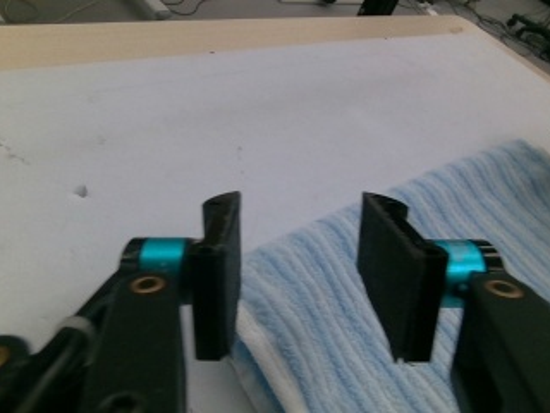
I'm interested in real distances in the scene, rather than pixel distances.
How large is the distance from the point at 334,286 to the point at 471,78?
0.32 meters

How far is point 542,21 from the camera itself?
10.585ft

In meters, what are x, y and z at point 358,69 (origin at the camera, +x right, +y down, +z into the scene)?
(0.070, -0.115, 0.316)

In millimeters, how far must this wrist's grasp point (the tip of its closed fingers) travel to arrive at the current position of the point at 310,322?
58

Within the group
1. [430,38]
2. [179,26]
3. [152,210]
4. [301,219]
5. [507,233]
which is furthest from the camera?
[430,38]

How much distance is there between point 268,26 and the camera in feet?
1.14

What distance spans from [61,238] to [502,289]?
0.15m

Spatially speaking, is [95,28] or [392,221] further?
[95,28]

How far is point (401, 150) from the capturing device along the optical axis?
0.26m

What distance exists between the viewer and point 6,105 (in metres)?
0.18

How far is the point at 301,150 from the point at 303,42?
0.497 ft

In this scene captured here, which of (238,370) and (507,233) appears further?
(507,233)

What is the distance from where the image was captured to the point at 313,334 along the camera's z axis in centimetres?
15.2

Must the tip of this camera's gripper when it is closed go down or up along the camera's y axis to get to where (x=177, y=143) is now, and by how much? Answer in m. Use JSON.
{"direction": "up", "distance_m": 0.041}

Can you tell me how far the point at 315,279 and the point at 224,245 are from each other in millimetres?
100

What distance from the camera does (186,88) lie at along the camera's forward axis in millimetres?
230

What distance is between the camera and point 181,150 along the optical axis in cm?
19.6

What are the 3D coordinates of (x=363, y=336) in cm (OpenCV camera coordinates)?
(3.7, 5.5, 15.9)

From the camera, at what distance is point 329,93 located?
27.8 centimetres

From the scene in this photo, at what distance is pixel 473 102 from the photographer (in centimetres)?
34.6

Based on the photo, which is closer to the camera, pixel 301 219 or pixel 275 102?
pixel 301 219

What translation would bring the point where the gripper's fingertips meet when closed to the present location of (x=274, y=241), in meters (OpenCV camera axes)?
(-0.007, 0.009, 0.061)

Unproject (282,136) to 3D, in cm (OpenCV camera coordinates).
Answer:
(0.5, -4.3, 22.9)

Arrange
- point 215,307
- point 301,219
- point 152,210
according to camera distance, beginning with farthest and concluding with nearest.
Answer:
point 301,219 → point 152,210 → point 215,307

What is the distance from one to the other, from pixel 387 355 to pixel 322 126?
0.15 m

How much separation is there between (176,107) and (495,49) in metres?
0.44

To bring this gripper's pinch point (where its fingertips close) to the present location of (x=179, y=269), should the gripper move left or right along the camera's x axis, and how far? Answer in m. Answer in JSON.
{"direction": "left", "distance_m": 0.026}
